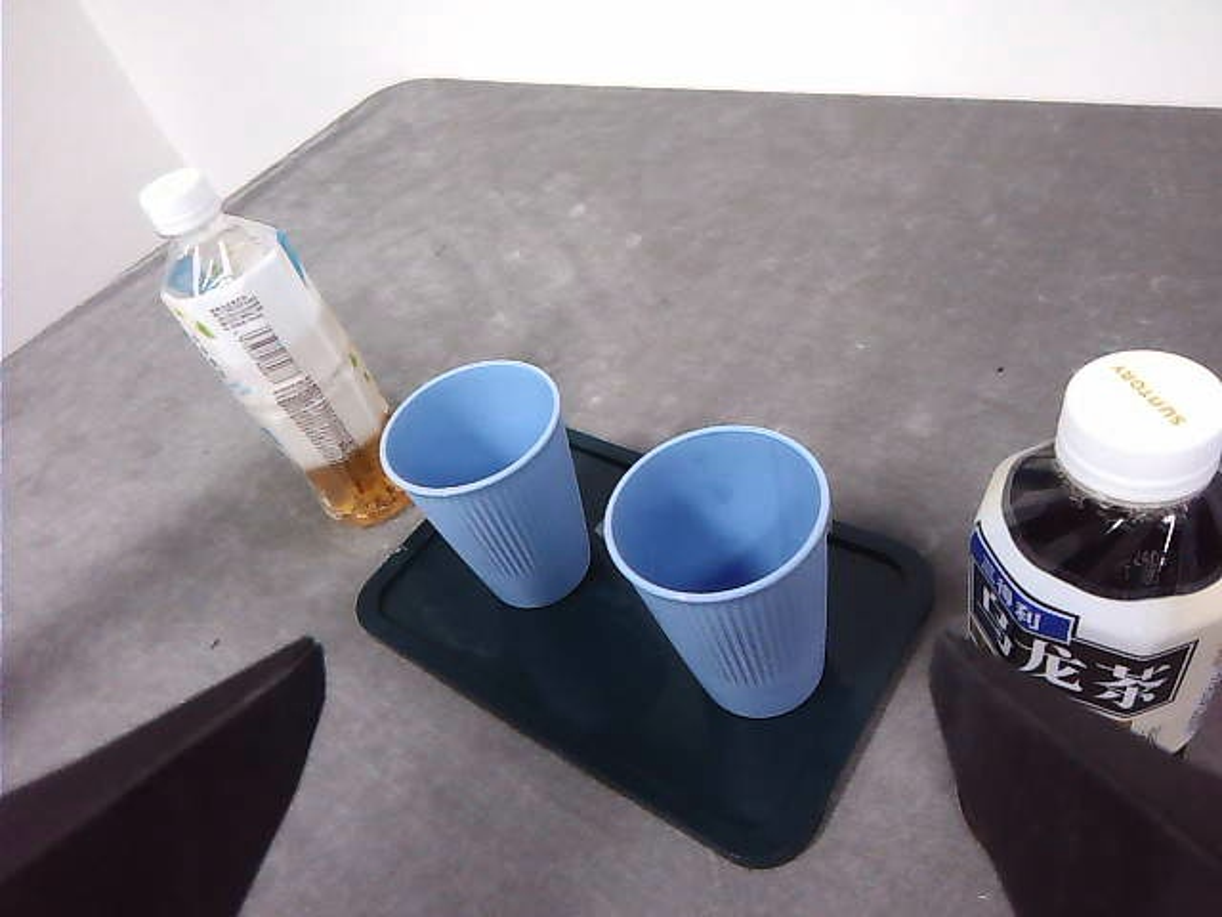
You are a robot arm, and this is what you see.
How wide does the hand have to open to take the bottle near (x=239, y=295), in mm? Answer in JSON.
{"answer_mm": 62}
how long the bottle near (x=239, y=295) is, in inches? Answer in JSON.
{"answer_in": 8.2}
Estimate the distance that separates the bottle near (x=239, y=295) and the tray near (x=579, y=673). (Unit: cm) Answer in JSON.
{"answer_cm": 23.2}
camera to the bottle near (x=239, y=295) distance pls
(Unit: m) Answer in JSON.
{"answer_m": 0.390}
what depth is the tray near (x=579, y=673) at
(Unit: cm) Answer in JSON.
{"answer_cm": 40.3}
